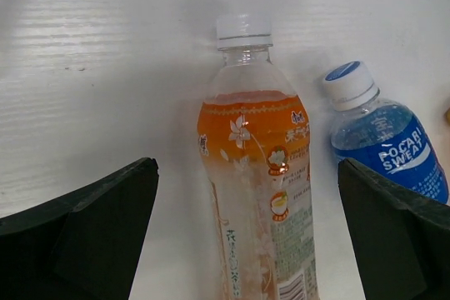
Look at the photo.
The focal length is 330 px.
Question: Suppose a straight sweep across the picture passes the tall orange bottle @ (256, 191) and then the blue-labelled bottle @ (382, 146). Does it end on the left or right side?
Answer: right

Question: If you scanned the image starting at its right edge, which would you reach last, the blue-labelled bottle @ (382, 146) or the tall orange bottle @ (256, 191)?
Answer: the tall orange bottle

